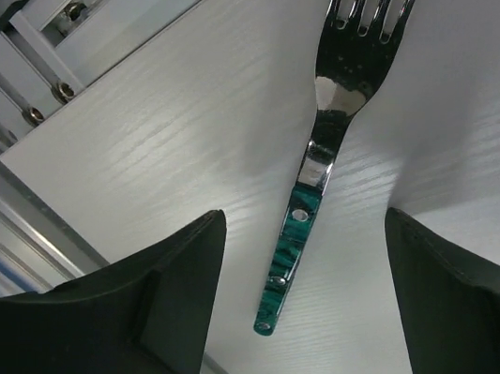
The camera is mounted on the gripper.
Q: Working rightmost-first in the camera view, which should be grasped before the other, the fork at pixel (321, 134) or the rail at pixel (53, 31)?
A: the fork
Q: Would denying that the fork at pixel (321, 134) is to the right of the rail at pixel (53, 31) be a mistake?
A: yes
